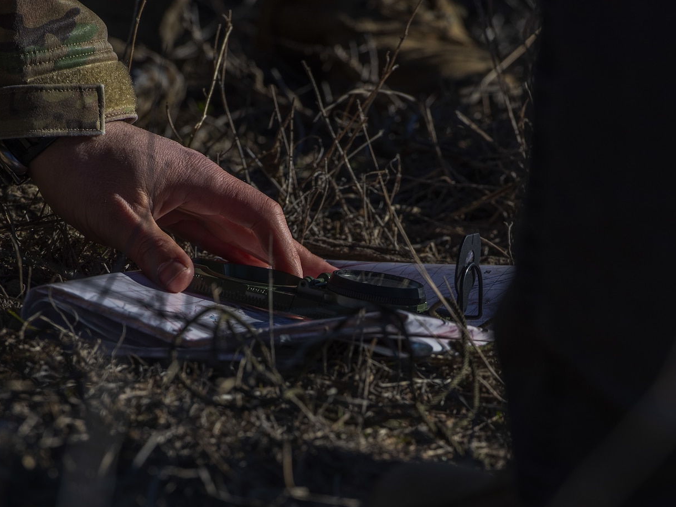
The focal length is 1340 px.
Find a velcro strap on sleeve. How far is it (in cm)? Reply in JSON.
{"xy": [31, 111], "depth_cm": 81.6}
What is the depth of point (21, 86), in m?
0.814
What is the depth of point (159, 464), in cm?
64.6
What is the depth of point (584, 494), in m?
0.556
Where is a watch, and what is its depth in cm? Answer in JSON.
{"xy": [17, 157], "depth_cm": 83.9}
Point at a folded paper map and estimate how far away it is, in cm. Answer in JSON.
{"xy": [238, 327], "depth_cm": 77.2}
